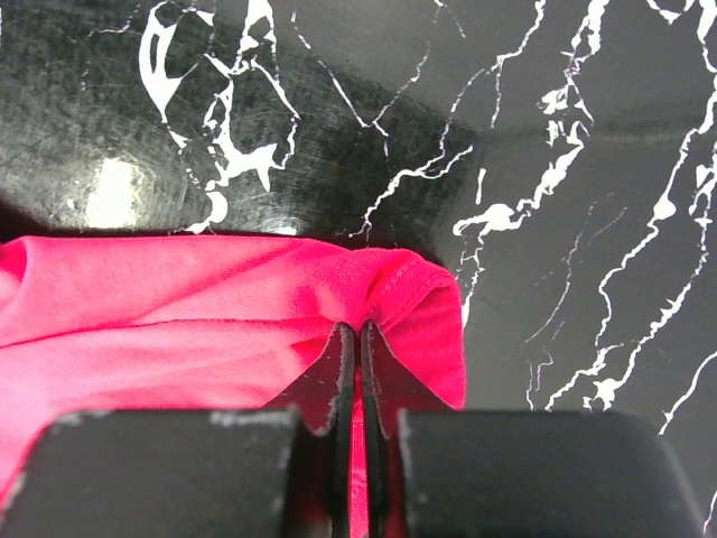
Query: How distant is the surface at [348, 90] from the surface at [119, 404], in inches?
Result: 5.2 in
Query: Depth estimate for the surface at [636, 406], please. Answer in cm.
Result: 16.8 cm
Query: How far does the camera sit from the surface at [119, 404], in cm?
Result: 15.1 cm
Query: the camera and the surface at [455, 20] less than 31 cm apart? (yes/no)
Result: Yes
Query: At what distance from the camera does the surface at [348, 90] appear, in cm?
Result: 13.5 cm
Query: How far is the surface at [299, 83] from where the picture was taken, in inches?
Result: 5.3 in
